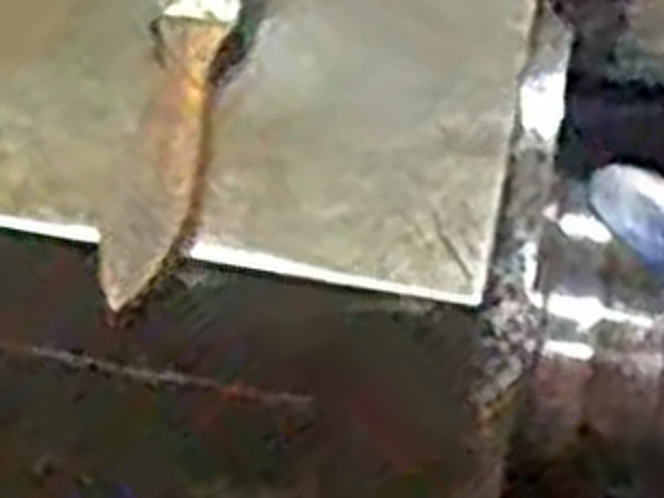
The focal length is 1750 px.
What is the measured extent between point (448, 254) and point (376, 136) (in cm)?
3.8

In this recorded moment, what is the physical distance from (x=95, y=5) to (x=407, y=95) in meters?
0.077

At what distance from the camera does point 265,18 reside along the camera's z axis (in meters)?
0.411

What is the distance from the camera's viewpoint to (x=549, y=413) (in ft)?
1.394

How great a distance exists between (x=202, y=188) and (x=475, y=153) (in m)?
0.062

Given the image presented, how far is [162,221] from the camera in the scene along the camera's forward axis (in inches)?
13.89

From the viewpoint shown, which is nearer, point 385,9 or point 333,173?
point 333,173

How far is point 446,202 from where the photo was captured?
14.59 inches

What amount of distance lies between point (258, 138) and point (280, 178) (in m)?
0.014

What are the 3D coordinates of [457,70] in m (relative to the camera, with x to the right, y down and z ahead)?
(0.029, -0.041, 0.401)

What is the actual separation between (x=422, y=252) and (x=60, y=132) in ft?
0.276

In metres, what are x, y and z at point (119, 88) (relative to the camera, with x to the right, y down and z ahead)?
(-0.047, -0.036, 0.389)

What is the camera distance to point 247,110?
15.35 inches

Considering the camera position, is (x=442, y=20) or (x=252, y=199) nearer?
(x=252, y=199)

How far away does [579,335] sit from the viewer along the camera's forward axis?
1.393 ft

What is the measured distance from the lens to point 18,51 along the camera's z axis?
0.400 metres

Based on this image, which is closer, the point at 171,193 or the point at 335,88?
the point at 171,193

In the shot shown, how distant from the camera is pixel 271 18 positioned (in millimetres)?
412

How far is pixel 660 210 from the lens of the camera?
0.377 metres

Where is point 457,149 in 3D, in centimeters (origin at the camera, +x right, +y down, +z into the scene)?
(2.7, -2.1, 38.1)

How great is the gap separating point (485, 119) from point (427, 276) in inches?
1.96
